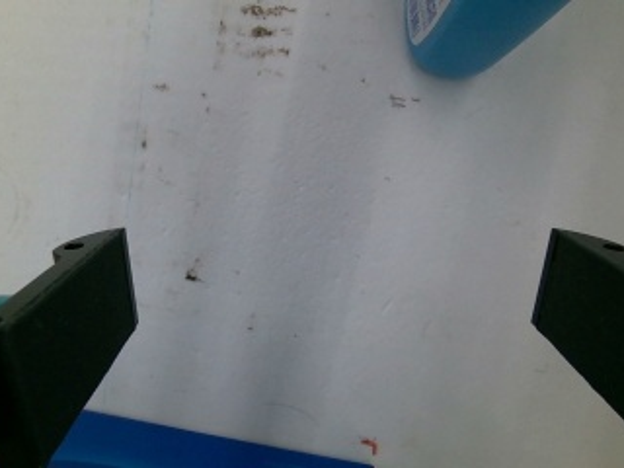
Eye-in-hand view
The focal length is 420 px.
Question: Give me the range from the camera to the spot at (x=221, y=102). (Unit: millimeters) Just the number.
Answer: 224

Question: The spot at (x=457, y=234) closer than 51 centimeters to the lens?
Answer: yes

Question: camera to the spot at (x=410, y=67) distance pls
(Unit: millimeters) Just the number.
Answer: 224

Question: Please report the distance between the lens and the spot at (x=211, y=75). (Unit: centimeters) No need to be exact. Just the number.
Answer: 22

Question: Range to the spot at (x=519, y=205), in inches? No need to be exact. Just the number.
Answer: 9

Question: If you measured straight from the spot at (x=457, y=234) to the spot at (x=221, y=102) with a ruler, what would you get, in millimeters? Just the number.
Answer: 144

